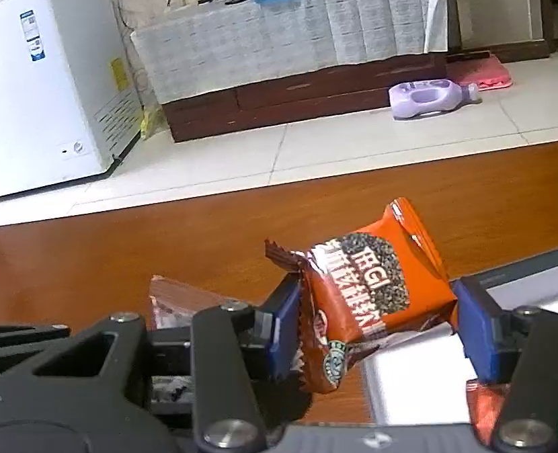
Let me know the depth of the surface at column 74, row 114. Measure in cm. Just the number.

184.6

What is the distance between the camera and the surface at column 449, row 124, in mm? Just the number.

1617

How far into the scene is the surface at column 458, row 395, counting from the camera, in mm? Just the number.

272

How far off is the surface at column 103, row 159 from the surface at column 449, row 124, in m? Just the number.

1.349

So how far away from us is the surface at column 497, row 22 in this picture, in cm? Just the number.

194.2

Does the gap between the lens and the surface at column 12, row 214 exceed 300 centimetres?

No

